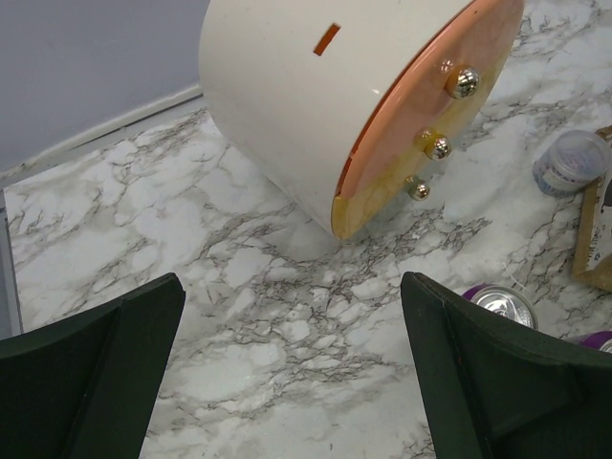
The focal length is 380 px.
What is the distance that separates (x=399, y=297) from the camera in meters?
0.414

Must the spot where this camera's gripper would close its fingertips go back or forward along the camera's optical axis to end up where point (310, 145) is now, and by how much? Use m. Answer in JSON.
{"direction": "forward", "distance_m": 0.113}

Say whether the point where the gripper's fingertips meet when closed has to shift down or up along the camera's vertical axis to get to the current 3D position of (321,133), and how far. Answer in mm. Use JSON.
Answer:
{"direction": "up", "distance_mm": 86}

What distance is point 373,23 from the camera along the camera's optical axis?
0.753ft

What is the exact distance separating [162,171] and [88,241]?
12.7 cm

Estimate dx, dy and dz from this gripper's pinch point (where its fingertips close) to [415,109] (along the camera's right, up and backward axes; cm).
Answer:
(7.7, 10.1, -9.7)

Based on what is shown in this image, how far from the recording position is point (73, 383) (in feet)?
0.262

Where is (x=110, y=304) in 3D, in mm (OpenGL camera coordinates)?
(-57, -20, -106)

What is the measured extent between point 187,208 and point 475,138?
1.249 ft

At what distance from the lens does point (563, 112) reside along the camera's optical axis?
0.488 m

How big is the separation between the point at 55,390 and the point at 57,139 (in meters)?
0.572

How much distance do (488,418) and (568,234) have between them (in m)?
0.434

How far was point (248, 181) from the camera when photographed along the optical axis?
483 millimetres

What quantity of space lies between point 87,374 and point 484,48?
300 millimetres

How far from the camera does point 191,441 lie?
0.375 metres

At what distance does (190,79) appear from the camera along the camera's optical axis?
541mm

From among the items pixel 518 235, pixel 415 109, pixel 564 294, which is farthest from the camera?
pixel 518 235

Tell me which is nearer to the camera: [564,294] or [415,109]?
[415,109]

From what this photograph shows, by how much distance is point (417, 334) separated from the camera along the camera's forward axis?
130mm

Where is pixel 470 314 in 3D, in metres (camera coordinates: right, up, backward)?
(0.042, -0.021, -0.098)

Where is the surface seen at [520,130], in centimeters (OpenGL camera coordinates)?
(27.4, 13.5, -48.3)

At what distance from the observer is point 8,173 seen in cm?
52.7

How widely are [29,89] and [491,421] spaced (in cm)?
58.0

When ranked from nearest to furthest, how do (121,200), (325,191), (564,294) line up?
(325,191)
(564,294)
(121,200)

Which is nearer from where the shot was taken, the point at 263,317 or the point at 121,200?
the point at 263,317

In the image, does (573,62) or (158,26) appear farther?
(573,62)

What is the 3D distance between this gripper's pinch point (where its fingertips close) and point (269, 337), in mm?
278
